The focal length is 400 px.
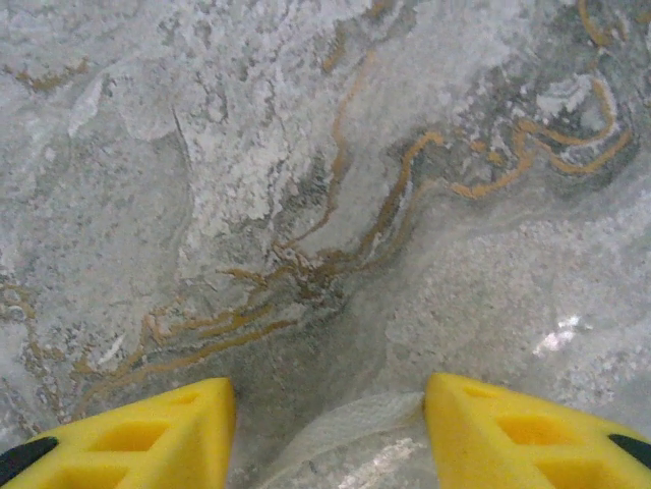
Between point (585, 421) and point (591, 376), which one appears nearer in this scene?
point (585, 421)

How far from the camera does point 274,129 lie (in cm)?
8.9

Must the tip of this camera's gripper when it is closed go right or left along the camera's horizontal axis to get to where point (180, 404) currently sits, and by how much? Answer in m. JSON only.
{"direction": "left", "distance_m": 0.030}

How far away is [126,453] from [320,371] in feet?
0.15

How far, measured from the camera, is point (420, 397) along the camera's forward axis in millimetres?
95

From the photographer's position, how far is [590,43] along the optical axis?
0.269 feet

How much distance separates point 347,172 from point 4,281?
89mm

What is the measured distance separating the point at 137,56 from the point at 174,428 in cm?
7.8

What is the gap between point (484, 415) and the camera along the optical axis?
0.07m

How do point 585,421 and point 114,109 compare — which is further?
point 114,109

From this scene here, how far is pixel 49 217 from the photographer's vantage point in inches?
3.74

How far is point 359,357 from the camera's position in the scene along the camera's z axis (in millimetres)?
94

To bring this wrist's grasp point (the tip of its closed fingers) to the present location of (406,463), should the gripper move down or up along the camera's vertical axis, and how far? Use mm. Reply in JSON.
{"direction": "down", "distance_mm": 18}

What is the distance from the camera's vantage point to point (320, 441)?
0.322 feet

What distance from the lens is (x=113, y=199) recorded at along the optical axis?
0.09 m

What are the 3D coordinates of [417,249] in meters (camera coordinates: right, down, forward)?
(0.021, 0.001, 0.090)

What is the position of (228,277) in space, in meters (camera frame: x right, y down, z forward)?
(-0.023, 0.008, 0.094)

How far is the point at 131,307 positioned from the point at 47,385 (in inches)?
1.27

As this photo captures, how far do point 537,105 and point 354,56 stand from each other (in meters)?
0.04

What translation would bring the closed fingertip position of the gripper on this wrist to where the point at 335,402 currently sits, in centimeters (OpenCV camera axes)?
(0.1, 0.3, 0.3)

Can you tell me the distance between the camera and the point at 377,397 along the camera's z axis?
96 mm

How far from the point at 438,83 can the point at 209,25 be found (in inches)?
2.04

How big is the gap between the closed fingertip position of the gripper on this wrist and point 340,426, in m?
0.01

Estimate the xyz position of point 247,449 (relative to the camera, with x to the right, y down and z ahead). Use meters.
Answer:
(-0.020, 0.052, 0.100)
